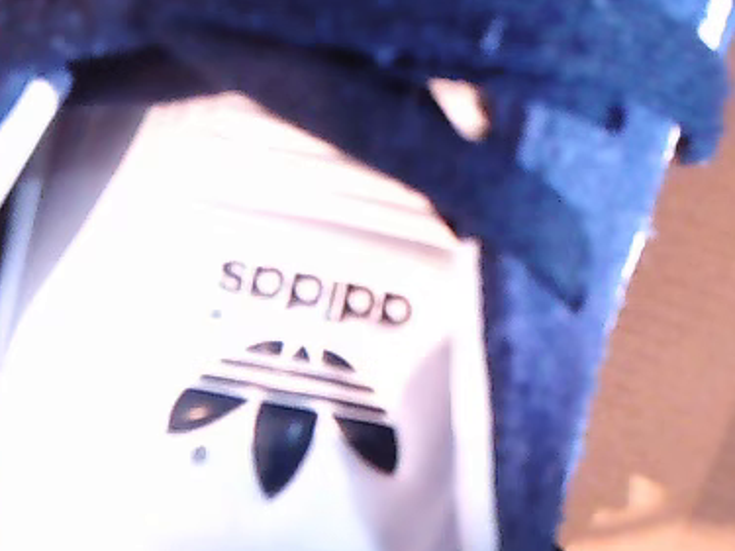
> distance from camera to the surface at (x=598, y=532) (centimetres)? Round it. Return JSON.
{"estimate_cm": 17}
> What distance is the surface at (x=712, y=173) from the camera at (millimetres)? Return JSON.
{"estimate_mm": 147}
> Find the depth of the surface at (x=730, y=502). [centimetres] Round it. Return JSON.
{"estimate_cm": 16}
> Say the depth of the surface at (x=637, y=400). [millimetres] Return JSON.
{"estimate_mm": 158}
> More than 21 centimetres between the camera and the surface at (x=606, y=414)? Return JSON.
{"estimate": false}
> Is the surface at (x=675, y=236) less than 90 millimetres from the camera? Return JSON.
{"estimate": false}
